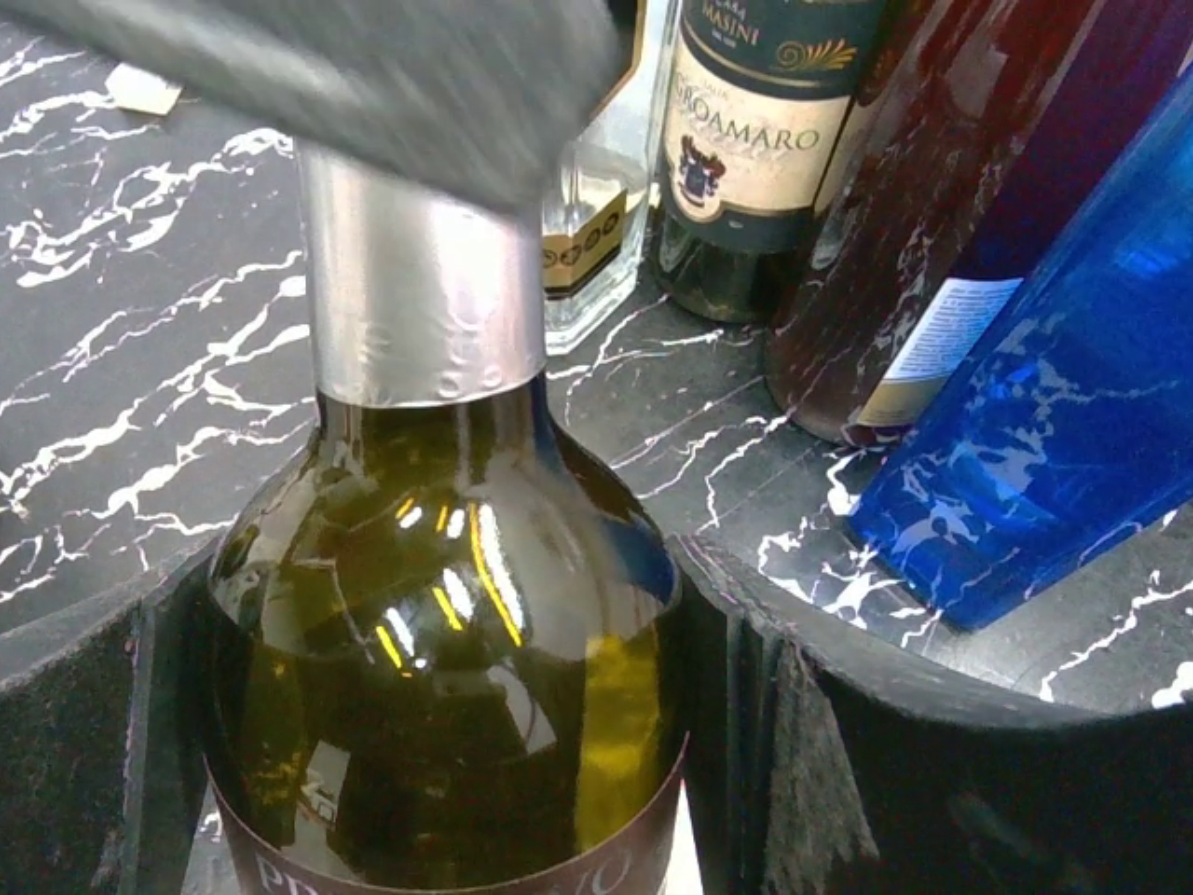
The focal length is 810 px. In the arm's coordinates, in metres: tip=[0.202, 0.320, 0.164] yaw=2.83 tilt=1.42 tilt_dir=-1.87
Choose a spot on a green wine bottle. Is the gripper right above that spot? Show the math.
Green wine bottle: at (446, 560)
Going straight down, the gripper lands at: (458, 551)
Error right in the picture ≈ 0.005 m
Error up in the picture ≈ -0.024 m
Picture right, in the arm's axes = (cos(yaw), sin(yaw)) = (cos(2.83), sin(2.83)) = (-0.952, 0.307)
Picture up, in the arm's axes = (-sin(yaw), cos(yaw)) = (-0.307, -0.952)
Move = error right · picture right + error up · picture up = 0.005 · (-0.952, 0.307) + (-0.024) · (-0.307, -0.952) = (0.003, 0.024) m
New position = tip + move = (0.202, 0.320) + (0.003, 0.024) = (0.205, 0.344) m
Length of the move = √(0.003² + 0.024²) = 0.024 m
Lined up (within 0.02 m)? 0.024 ≥ 0.02, so no
